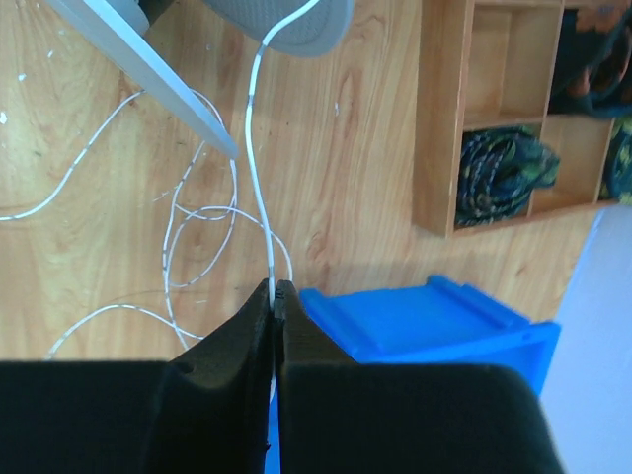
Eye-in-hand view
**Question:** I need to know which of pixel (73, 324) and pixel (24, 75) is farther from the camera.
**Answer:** pixel (73, 324)

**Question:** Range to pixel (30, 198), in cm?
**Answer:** 25.7

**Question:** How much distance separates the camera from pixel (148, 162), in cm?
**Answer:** 28.0

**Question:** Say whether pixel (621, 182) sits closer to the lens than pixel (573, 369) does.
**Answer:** Yes

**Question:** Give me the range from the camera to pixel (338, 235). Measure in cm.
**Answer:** 36.2

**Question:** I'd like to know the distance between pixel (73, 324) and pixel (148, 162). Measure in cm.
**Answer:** 12.8

